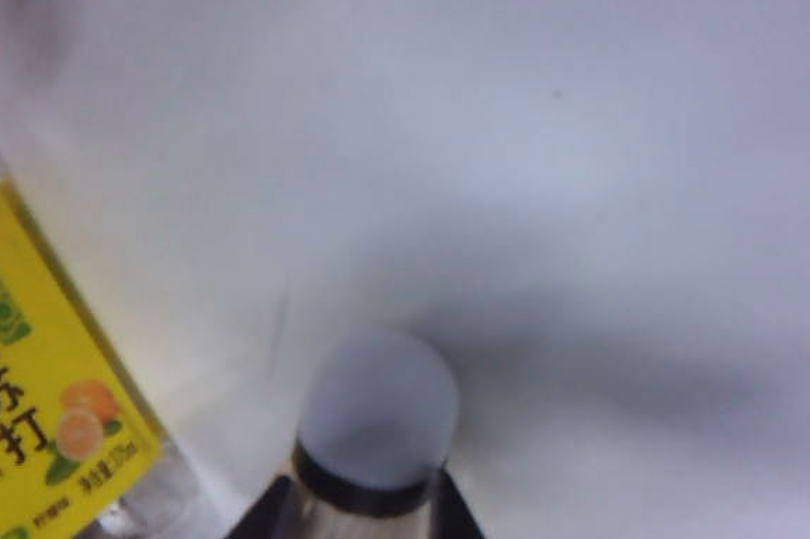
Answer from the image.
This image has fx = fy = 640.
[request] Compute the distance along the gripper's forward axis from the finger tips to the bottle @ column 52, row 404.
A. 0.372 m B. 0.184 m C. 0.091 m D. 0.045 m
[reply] D. 0.045 m
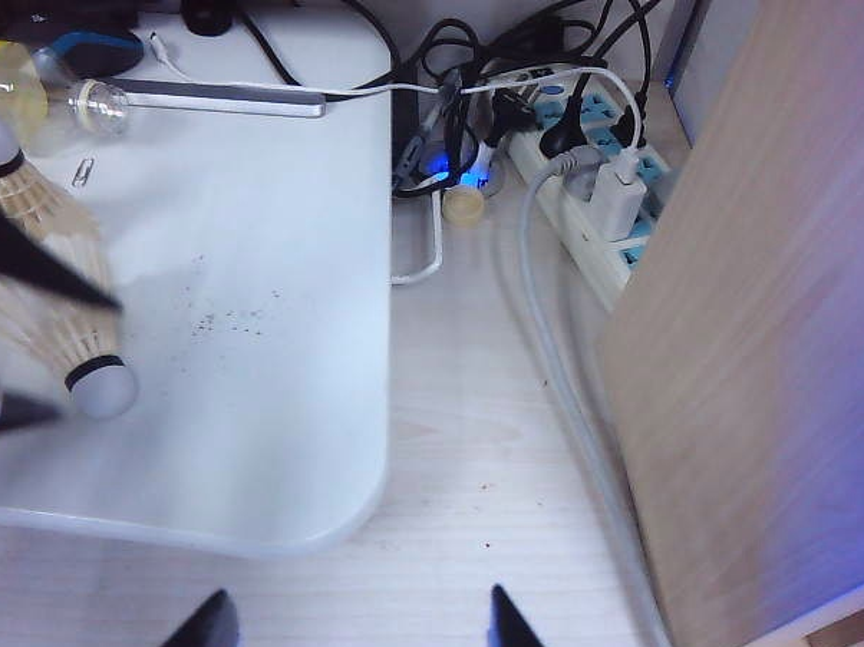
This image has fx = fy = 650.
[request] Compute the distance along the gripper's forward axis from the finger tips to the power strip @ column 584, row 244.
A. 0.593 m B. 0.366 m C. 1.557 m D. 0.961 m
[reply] B. 0.366 m
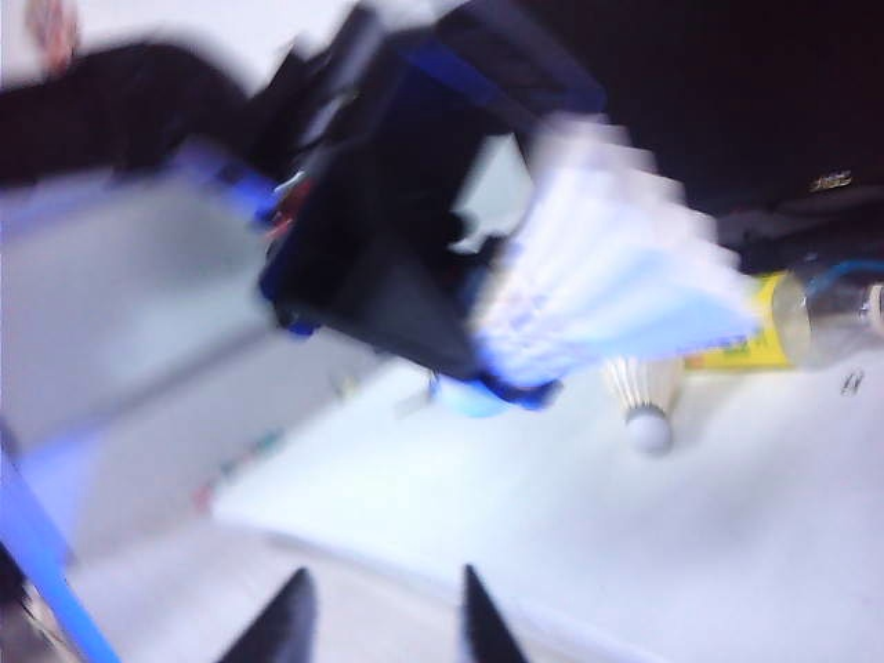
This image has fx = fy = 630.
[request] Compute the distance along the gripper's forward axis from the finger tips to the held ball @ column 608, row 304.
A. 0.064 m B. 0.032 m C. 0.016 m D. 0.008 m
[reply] A. 0.064 m
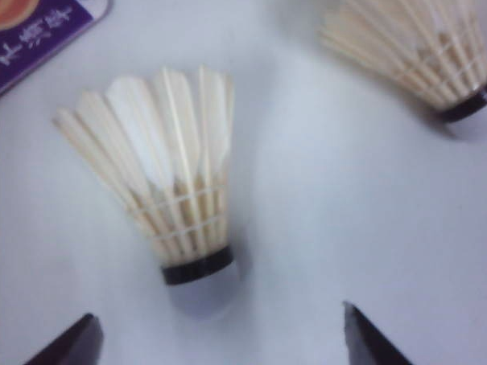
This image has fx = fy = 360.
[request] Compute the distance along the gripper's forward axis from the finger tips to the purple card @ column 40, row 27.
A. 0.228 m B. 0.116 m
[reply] B. 0.116 m
